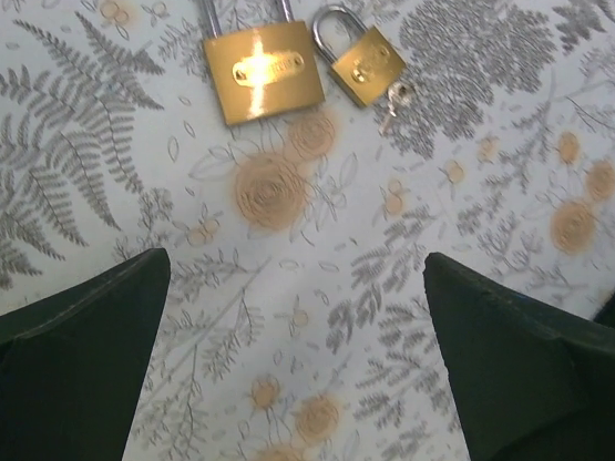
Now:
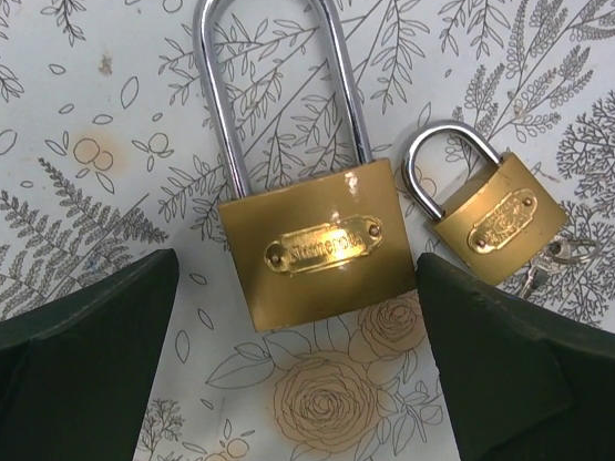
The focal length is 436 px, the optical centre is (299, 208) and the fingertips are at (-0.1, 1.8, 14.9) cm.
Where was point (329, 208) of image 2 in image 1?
[272, 44]
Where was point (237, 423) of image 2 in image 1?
[211, 206]
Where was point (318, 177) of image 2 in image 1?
[264, 26]
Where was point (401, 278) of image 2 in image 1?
[315, 93]
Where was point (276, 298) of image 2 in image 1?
[240, 101]
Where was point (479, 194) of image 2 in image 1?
[356, 47]
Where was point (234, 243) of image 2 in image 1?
[213, 64]
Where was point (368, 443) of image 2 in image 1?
[299, 222]
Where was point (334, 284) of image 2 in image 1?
[275, 93]
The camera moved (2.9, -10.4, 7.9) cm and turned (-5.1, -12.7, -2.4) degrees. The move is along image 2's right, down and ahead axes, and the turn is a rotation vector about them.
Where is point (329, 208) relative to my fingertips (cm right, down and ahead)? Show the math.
Same point in image 1: (272, 44)
Lens distortion: small
Without the rotation = (272, 44) rotated by (5.1, 12.7, 2.4) degrees = (378, -4)
Shift in y = -4 - 208 = -212 px
Pixels from centre = -4 - 208 = -212 px
Depth = (focal length * move down - pixels from centre * move ahead) / shift = (436 * (-10.4) - (-212) * 7.9) / (-212) = (-4534.4 - (-1674.8)) / (-212) = -2859.6 / (-212) = 13.5 cm
Right of the camera = (x - centre x) * depth / focal length = (329 - 299) * 13.5 / 436 = 0.9 cm
Down from the camera = (y - centre y) * depth / focal length = (208 - 208) * 13.5 / 436 = 0.0 cm
From the fingertips = (right, down, depth) - fingertips = (0.9, 0.0, 13.5) - (-0.1, 1.8, 14.9) = (1.0, -1.8, -1.4) cm
Between the fingers? no
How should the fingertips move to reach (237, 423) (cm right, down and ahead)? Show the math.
Same point in image 1: (211, 206)
Lens distortion: small
Without the rotation = (211, 206) rotated by (5.1, 12.7, 2.4) degrees = (310, 166)
Shift in y = 166 - 423 = -257 px
Pixels from centre = 166 - 208 = -42 px
Depth = (focal length * move down - pixels from centre * move ahead) / shift = (436 * (-10.4) - (-42) * 7.9) / (-257) = (-4534.4 - (-331.8)) / (-257) = -4202.6 / (-257) = 16.4 cm
Right of the camera = (x - centre x) * depth / focal length = (237 - 299) * 16.4 / 436 = -2.3 cm
Down from the camera = (y - centre y) * depth / focal length = (423 - 208) * 16.4 / 436 = 8.1 cm
From the fingertips = (right, down, depth) - fingertips = (-2.3, 8.1, 16.4) - (-0.1, 1.8, 14.9) = (-2.2, 6.3, 1.5) cm
Between the fingers? no
